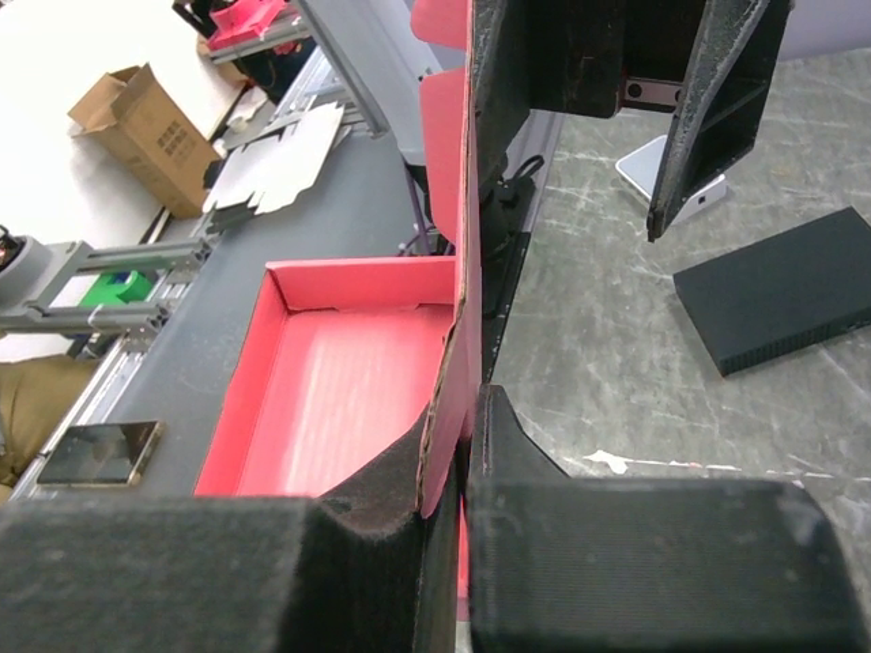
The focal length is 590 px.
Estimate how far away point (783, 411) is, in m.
0.440
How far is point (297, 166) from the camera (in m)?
0.885
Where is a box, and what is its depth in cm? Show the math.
Location: (125, 112)
Endpoints: (129, 168), (182, 111)
Apparent size = √((182 - 129)² + (168 - 111)²) = 78 px
Actual size ≈ 33.7 cm
Distance = focal length × actual size / apparent size = 590 × 33.7 / 78 = 254.9 cm
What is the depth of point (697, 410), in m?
0.465
